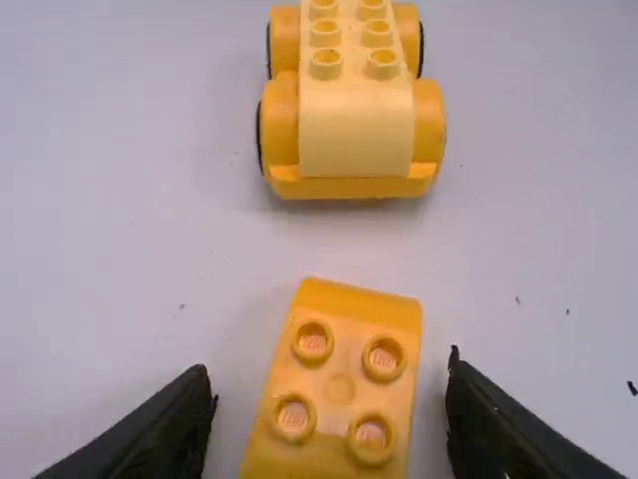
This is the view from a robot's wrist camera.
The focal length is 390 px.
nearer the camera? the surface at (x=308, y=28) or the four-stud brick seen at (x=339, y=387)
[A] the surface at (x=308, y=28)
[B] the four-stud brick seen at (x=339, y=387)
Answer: [B]
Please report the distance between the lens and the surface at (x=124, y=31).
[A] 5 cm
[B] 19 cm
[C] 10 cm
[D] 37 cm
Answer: [B]
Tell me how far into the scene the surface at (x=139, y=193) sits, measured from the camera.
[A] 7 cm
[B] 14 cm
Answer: [B]
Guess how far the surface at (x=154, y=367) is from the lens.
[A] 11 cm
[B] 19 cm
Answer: [A]
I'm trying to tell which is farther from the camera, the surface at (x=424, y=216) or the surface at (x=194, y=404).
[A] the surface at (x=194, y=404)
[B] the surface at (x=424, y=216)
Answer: [B]
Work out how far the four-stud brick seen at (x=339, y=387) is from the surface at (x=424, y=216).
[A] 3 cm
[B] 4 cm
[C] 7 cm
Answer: [C]
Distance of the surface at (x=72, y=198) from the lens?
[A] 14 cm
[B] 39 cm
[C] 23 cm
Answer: [A]
